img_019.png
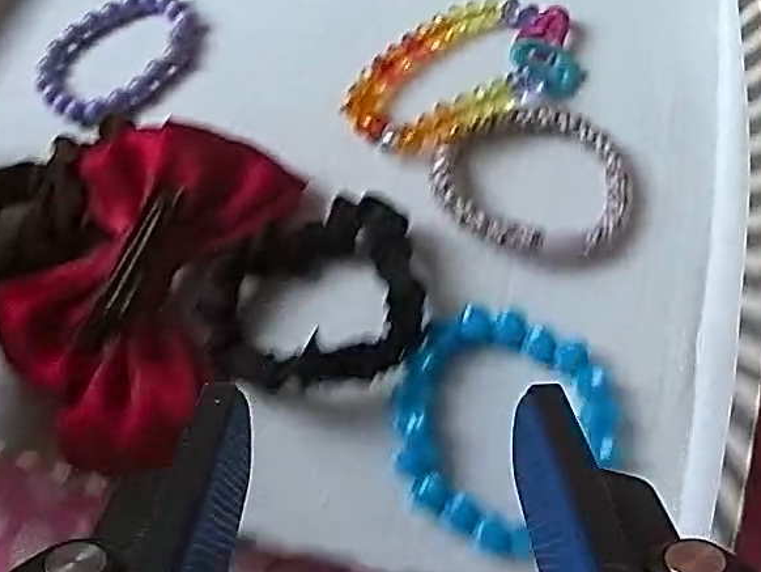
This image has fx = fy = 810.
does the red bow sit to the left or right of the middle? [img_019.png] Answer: Left.
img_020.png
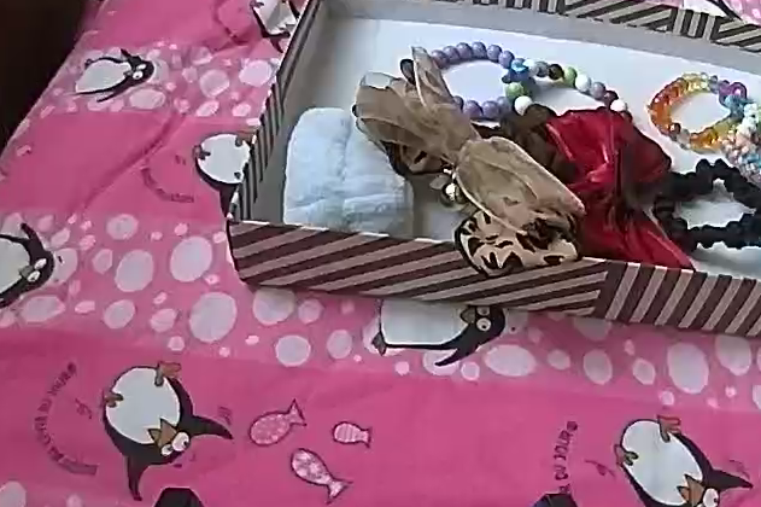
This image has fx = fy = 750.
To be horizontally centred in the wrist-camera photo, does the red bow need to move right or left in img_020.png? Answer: Left.
